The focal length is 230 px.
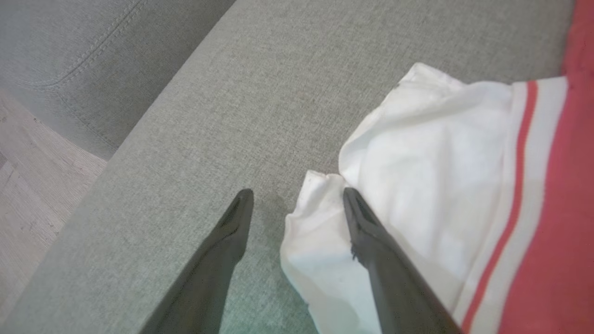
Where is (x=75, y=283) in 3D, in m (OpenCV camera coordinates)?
(-0.132, 0.064, 0.127)

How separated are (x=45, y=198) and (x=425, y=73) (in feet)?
2.88

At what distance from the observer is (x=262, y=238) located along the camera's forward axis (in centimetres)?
10.9

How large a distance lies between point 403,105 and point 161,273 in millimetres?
146

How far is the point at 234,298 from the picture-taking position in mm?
104

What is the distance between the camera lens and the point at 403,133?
97 millimetres

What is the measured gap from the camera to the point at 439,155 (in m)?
0.09

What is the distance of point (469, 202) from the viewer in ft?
0.29

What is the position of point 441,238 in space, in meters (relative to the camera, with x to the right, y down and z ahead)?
(0.056, 0.024, 0.087)

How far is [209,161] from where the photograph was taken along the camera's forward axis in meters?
0.13

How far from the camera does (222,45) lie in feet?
0.52

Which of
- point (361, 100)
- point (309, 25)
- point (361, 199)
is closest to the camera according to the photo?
point (361, 199)

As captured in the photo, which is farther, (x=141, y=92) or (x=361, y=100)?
(x=141, y=92)

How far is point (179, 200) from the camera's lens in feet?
0.41

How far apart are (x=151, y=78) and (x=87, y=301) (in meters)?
0.24

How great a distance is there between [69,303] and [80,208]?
2.35 inches

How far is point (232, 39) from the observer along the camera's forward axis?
0.16 meters

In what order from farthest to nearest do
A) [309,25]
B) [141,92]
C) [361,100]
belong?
[141,92], [309,25], [361,100]

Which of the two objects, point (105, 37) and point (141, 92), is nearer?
point (105, 37)

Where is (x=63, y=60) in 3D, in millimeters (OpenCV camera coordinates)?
(-237, -118, 215)

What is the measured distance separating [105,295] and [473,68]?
9.03 inches

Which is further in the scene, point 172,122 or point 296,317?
point 172,122

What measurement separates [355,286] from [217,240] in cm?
5.7
